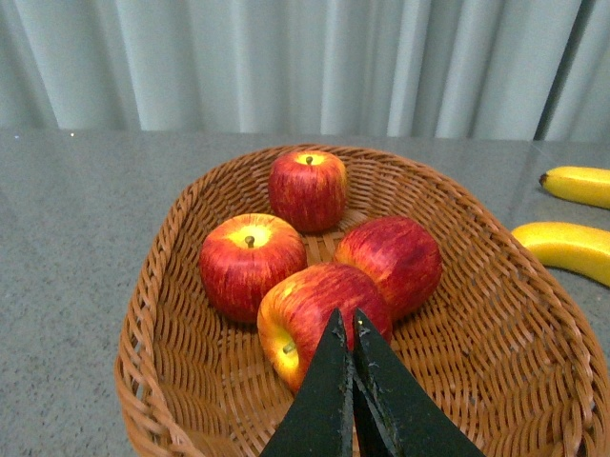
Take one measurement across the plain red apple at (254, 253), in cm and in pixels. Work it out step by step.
True span ≈ 7.0 cm
Edge pixels: (210, 301), (284, 221)
Apparent span = √((284 − 210)² + (301 − 221)²) = 109 px
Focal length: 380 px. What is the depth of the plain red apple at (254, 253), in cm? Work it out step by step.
Depth = focal length × true span ÷ apparent span = 380 × 7.0 ÷ 109 = 24.4 cm
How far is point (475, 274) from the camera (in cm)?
26.8
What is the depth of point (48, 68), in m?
0.572
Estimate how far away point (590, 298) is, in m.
0.303
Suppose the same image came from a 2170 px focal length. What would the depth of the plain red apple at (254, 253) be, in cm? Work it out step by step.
Depth = focal length × true span ÷ apparent span = 2170 × 7.0 ÷ 109 = 139.4 cm
